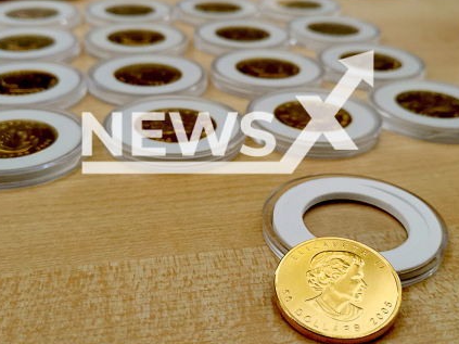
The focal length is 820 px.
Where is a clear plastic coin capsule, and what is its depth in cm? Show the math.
Position in the image: (368, 193)
Edge pixels: (268, 200), (446, 239)
Span in the image = √((446 - 268)² + (239 - 200)²) = 182 px
True span ≈ 4.9 cm
Distance from the camera = focal length × true span / span in the image = 820 × 4.9 / 182 = 22.1 cm
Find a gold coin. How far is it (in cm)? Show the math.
Position in the image: (338, 291)
Edge pixels: (276, 275), (398, 307)
Span in the image = √((398 - 276)² + (307 - 275)²) = 126 px
True span ≈ 3.0 cm
Distance from the camera = focal length × true span / span in the image = 820 × 3.0 / 126 = 19.5 cm
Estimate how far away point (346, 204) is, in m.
0.23
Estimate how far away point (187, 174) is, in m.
0.24
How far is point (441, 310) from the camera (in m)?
0.20
